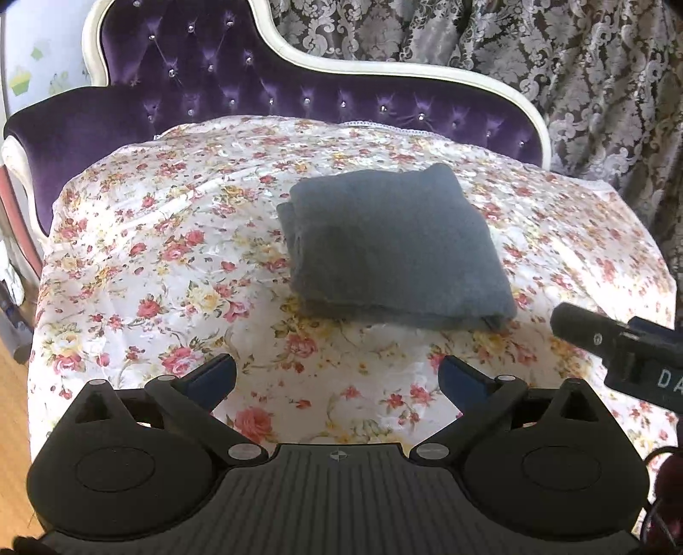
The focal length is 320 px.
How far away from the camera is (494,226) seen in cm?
37.3

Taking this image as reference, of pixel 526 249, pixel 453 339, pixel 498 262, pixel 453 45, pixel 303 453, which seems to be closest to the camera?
pixel 303 453

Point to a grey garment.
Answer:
(393, 252)

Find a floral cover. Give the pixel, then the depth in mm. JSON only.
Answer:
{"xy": [141, 239], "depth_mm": 334}

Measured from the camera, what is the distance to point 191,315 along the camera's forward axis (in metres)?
0.245

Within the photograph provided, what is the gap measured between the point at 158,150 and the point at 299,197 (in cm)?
38.1

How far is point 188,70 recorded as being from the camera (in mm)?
586

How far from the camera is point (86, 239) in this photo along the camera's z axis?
1.138 ft

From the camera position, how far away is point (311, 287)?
0.805ft

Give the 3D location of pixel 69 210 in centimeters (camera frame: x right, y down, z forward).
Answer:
(-43.6, -12.1, 36.9)

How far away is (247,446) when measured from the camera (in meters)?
0.061

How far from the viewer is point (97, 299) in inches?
9.40

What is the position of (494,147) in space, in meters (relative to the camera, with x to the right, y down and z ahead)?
(0.409, -0.358, 0.705)

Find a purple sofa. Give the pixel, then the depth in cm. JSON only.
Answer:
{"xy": [179, 81], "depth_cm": 59.4}

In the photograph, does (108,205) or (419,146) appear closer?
(108,205)

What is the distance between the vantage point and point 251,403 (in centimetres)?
19.5

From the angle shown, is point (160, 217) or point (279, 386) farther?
point (160, 217)

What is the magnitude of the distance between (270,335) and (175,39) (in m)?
0.767

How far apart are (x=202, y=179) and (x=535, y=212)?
0.536m

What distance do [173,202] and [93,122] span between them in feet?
1.206
